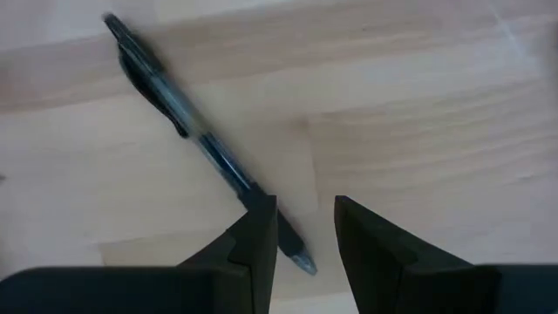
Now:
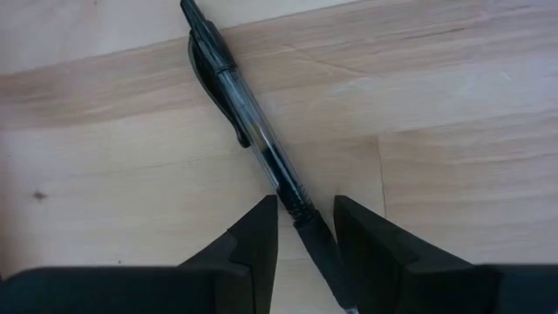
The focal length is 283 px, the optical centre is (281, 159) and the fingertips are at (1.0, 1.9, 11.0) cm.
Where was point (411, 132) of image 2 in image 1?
[337, 113]
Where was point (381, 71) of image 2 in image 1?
[305, 63]
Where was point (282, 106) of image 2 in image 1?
[216, 95]
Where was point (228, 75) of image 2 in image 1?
[159, 78]
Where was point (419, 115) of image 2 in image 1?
[341, 100]
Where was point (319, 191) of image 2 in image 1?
[257, 166]
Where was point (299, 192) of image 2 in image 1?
[239, 173]
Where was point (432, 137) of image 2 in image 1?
[356, 117]
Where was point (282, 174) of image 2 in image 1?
[223, 159]
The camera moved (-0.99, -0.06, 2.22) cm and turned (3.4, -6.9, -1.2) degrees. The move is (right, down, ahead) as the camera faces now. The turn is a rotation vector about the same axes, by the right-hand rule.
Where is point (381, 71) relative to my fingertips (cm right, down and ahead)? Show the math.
Same point in image 1: (305, 63)
Lens distortion: small
Without the rotation = (305, 63) rotated by (-3.4, 6.9, 1.2) degrees = (341, 81)
Parallax in x = 341 - 381 = -40 px
Pixels from centre = 341 - 281 = 60 px
Depth = (focal length · move right - pixels from centre · move ahead) / parallax = (283 · (-0.99) - 60 · 2.22) / (-40) = (-280.17 - 133.2) / (-40) = -413.37 / (-40) = 10.3 cm
Right of the camera = (x - centre x) · depth / focal length = (381 - 281) · 10.3 / 283 = 3.6 cm
Down from the camera = (y - centre y) · depth / focal length = (71 - 159) · 10.3 / 283 = -3.2 cm
From the fingertips = (right, down, depth) - fingertips = (3.6, -3.2, 10.3) - (1.0, 1.9, 11.0) = (2.6, -5.1, -0.7) cm
If I closed now, would that point be between the fingertips? no
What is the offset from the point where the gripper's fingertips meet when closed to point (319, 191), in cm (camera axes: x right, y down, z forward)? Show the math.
Same point in image 1: (257, 166)
Lens distortion: small
Without the rotation = (257, 166) rotated by (-3.4, 6.9, 1.2) degrees = (291, 183)
Parallax in x = 291 - 319 = -28 px
Pixels from centre = 291 - 281 = 10 px
Depth = (focal length · move right - pixels from centre · move ahead) / parallax = (283 · (-0.99) - 10 · 2.22) / (-28) = (-280.17 - 22.2) / (-28) = -302.37 / (-28) = 10.8 cm
Right of the camera = (x - centre x) · depth / focal length = (319 - 281) · 10.8 / 283 = 1.5 cm
Down from the camera = (y - centre y) · depth / focal length = (191 - 159) · 10.8 / 283 = 1.2 cm
From the fingertips = (right, down, depth) - fingertips = (1.5, 1.2, 10.8) - (1.0, 1.9, 11.0) = (0.5, -0.7, -0.2) cm
If I closed now, would that point be between the fingertips? yes
